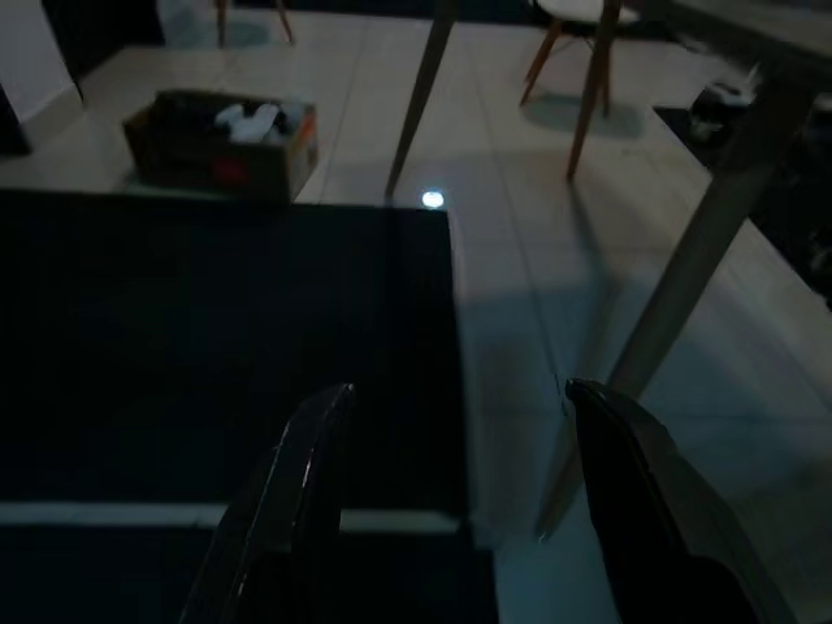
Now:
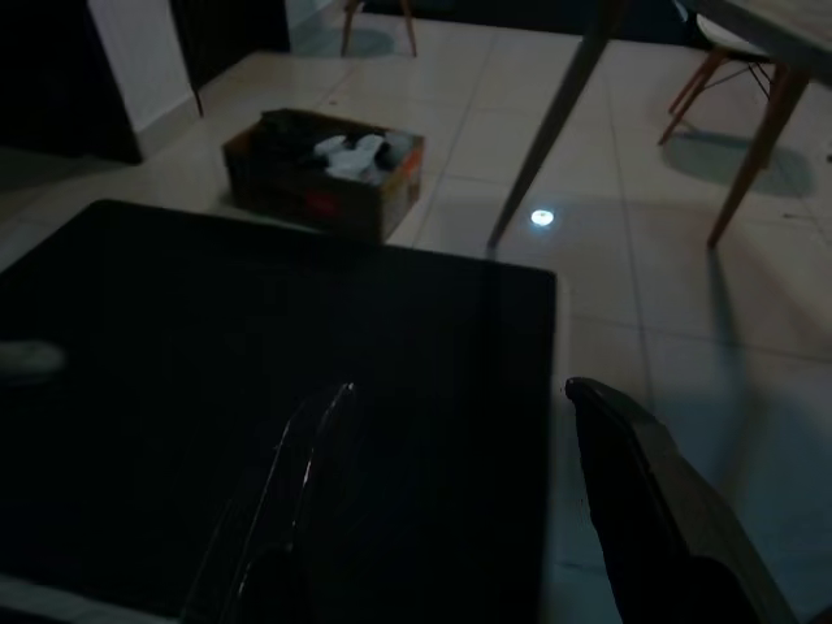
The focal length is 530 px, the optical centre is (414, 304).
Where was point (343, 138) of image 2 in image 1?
[242, 107]
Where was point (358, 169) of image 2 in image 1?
[260, 134]
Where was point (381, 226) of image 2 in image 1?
[288, 186]
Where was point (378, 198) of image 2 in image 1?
[283, 159]
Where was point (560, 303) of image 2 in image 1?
[453, 233]
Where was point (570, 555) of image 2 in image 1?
[484, 411]
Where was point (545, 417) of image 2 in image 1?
[451, 317]
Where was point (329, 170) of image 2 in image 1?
[233, 137]
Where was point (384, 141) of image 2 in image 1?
[279, 110]
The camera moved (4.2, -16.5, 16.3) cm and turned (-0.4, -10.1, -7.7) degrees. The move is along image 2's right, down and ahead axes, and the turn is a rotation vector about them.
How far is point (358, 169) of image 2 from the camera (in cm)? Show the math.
In image 1: (260, 134)
Lens distortion: small
Corrected for the turn = (260, 134) rotated by (0.4, 10.1, 7.7) degrees = (380, 123)
Disparity in y = 123 − 169 = -46 px
Pixels from centre = 123 − 304 = -181 px
Depth = (focal length × move down − pixels from centre × move ahead) ÷ disparity = (530 × (-16.5) − (-181) × 16.3) ÷ (-46) = (-8745 − (-2950.3)) ÷ (-46) = -5794.7 ÷ (-46) = 126.0 cm
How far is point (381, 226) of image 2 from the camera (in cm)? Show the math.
In image 1: (288, 186)
Lens distortion: small
Corrected for the turn = (288, 186) rotated by (0.4, 10.1, 7.7) degrees = (400, 176)
Disparity in y = 176 − 226 = -50 px
Pixels from centre = 176 − 304 = -128 px
Depth = (focal length × move down − pixels from centre × move ahead) ÷ disparity = (530 × (-16.5) − (-128) × 16.3) ÷ (-50) = (-8745 − (-2086.4)) ÷ (-50) = -6658.6 ÷ (-50) = 133.2 cm
